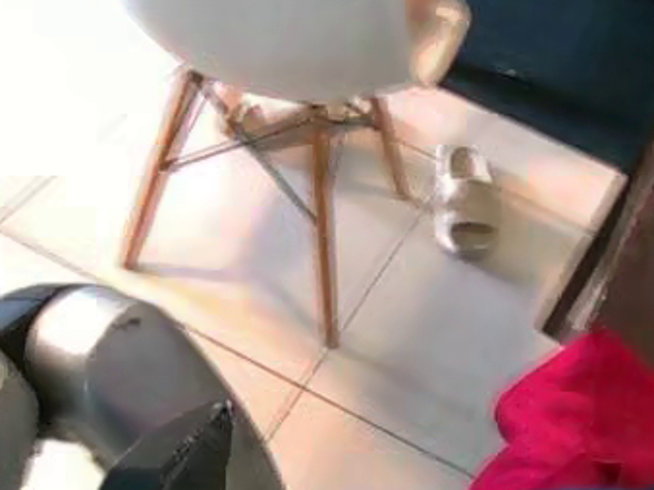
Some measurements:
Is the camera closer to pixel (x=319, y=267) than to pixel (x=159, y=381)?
No
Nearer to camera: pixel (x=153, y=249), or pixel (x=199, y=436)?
Pixel (x=199, y=436)
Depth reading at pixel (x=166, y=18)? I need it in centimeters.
84.8 cm
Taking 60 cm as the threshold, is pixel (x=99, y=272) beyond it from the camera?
Yes
